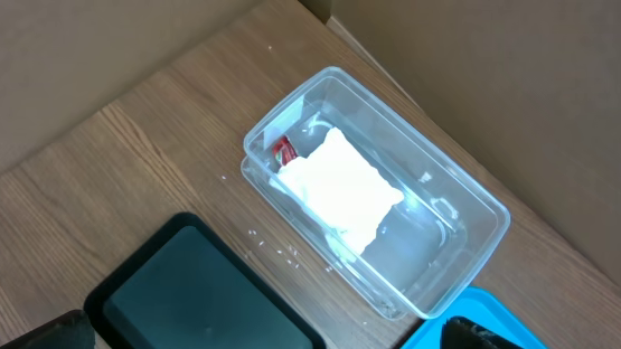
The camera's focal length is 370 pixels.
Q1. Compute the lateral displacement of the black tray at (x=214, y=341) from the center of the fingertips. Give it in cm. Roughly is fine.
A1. About 7 centimetres left.

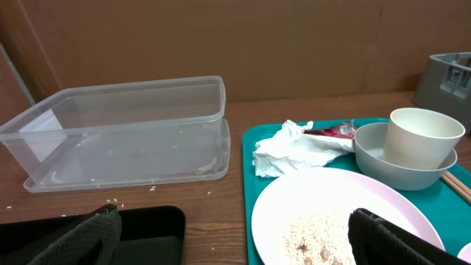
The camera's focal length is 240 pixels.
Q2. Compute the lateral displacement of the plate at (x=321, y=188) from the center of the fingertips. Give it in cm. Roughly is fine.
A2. About 11 centimetres right.

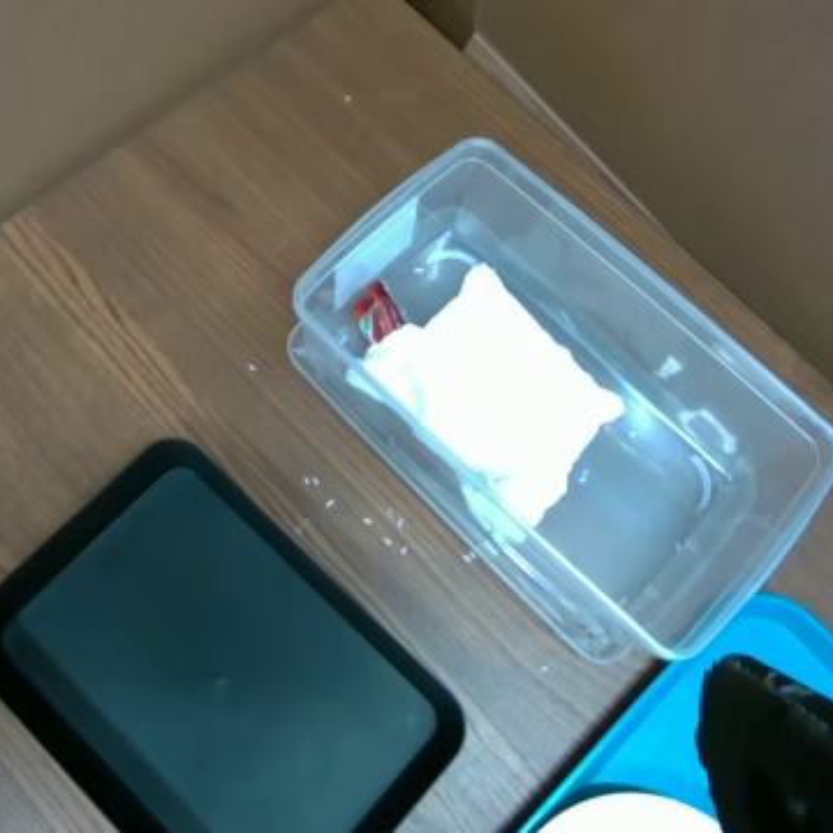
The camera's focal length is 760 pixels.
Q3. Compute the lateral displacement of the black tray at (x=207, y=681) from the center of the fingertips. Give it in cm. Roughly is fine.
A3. About 9 centimetres left.

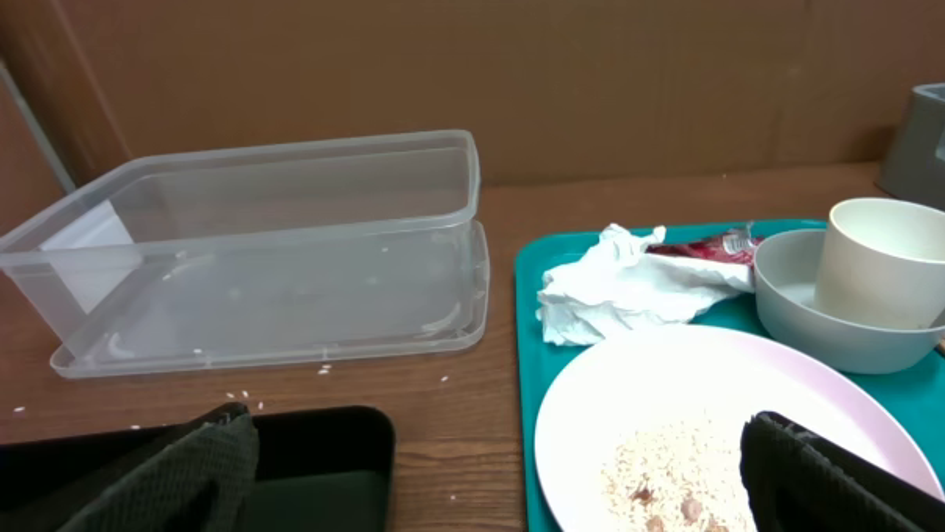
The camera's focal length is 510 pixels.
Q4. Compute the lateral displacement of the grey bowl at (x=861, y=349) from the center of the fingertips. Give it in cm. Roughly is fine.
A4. About 21 centimetres right.

